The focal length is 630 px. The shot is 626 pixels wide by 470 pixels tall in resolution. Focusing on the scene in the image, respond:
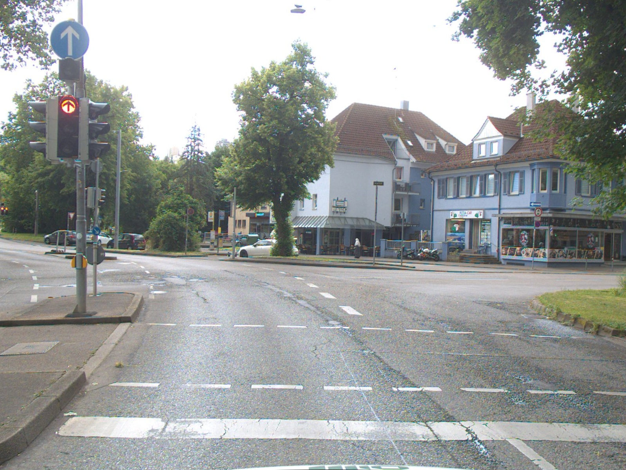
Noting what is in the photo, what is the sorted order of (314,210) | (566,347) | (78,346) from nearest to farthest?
(78,346) < (566,347) < (314,210)

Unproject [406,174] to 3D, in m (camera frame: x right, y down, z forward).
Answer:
(8.98, -5.59, 60.45)

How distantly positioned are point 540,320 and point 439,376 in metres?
6.29

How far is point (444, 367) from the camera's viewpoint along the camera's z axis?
24.3 feet

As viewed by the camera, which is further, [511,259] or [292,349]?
[511,259]

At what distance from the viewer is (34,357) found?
7442 millimetres

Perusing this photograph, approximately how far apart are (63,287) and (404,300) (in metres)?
9.07

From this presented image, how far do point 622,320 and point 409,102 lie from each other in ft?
190

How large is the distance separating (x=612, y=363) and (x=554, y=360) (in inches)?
28.1

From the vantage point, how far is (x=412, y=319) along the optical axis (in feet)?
38.4

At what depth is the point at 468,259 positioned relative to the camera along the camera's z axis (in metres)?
47.5

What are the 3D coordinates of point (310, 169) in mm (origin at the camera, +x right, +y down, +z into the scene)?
(-163, -3844, 38816)

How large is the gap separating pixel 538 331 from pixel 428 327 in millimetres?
1910

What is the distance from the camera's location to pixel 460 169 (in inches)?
2008

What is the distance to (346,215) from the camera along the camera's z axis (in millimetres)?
57247

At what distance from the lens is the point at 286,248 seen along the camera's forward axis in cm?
3882

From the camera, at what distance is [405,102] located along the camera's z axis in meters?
66.6

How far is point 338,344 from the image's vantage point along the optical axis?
344 inches

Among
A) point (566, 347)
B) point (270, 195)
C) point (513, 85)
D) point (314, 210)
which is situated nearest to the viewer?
point (566, 347)

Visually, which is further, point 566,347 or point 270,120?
point 270,120

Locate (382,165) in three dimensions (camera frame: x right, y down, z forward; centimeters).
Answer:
(641, -609, 5831)

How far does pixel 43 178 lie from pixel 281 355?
69485mm

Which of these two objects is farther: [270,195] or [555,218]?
[555,218]
